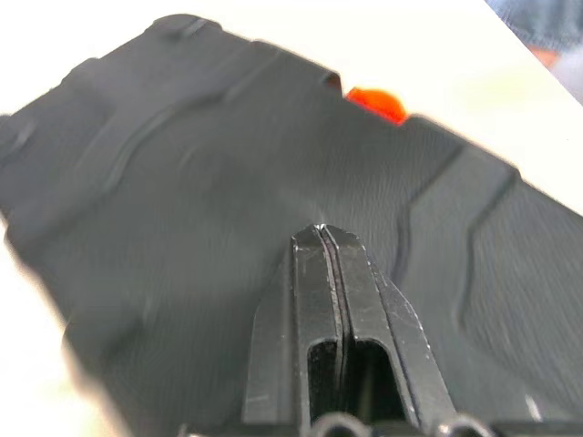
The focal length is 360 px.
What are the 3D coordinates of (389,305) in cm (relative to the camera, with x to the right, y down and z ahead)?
(1.8, 1.5, 6.5)

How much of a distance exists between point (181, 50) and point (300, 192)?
0.11m

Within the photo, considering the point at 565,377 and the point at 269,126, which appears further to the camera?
the point at 269,126

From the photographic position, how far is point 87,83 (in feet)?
0.53

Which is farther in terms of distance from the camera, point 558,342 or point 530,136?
point 530,136

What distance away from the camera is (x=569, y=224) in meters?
0.12

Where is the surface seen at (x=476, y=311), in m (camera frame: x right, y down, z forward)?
(0.049, 0.024, 0.094)

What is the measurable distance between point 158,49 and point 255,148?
82 mm

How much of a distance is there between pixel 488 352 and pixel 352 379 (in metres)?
0.04

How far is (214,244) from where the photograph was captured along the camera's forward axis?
4.39 inches

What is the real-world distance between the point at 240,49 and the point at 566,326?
179mm

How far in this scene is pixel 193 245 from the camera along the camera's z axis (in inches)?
4.42

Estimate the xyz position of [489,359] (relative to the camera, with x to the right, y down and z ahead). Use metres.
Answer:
(0.047, 0.033, 0.085)

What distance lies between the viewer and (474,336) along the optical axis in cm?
8.9

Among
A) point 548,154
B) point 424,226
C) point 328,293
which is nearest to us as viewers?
point 328,293

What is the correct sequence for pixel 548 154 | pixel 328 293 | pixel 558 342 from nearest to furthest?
1. pixel 328 293
2. pixel 558 342
3. pixel 548 154

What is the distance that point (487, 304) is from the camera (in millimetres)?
95

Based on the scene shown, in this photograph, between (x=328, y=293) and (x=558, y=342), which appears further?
(x=558, y=342)

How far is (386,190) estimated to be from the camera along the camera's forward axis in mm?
121

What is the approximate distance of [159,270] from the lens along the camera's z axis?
10.8cm

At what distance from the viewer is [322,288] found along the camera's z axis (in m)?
0.07

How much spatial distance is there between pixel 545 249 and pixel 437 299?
1.65 inches

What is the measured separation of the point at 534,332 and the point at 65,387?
13.1 centimetres
